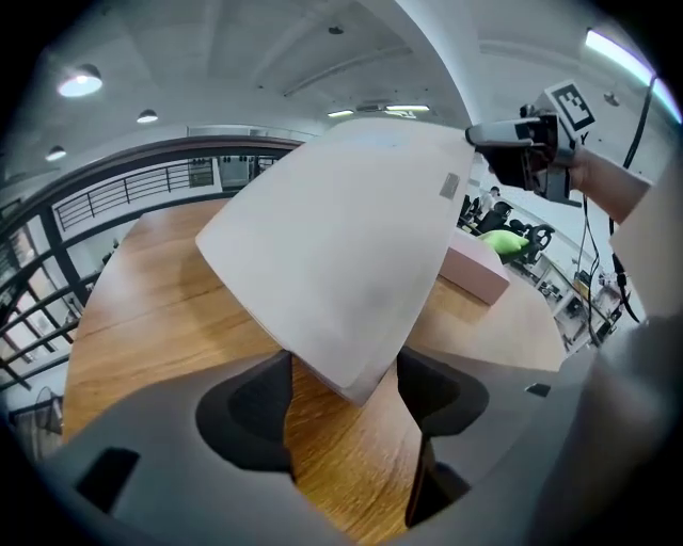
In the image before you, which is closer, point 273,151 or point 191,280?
point 191,280

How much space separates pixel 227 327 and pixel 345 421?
0.124 m

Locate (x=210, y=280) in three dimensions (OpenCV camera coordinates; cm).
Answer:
(-15.8, 1.2, 16.2)

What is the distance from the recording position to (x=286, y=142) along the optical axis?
563 millimetres

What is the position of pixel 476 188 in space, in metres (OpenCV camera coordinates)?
(3.613, -2.247, 3.310)

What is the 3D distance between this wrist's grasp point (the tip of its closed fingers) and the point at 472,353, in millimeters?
160

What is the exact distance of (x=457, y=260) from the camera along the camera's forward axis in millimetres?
257

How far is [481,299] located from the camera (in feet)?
0.792

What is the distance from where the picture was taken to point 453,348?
155 millimetres

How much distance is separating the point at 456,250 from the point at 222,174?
7.823 m

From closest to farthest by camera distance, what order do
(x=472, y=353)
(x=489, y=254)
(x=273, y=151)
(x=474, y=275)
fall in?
(x=472, y=353) < (x=474, y=275) < (x=489, y=254) < (x=273, y=151)

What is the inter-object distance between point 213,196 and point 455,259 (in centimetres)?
82.4

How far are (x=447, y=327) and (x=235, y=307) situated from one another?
248 mm

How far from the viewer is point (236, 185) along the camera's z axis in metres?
5.283

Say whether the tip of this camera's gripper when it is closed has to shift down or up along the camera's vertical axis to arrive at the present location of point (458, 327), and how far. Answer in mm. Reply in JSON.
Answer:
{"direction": "down", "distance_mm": 23}

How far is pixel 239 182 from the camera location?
214.71 inches

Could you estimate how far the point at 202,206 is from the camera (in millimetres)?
370

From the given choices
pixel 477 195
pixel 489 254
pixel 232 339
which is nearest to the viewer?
pixel 232 339

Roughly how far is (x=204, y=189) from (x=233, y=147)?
18.909 ft

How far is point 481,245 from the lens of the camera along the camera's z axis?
13.72 inches

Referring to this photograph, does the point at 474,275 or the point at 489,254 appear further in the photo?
the point at 489,254

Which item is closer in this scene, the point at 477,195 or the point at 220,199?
the point at 220,199

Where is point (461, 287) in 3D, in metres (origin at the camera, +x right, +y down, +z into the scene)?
(0.225, 0.030, 0.264)

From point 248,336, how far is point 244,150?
2.314 feet

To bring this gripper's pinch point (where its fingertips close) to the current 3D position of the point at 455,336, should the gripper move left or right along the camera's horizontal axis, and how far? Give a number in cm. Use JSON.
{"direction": "right", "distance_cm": 13.3}

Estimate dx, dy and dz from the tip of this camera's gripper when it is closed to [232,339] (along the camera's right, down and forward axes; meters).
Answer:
(-0.102, 0.005, 0.007)

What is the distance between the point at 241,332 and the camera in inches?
4.93
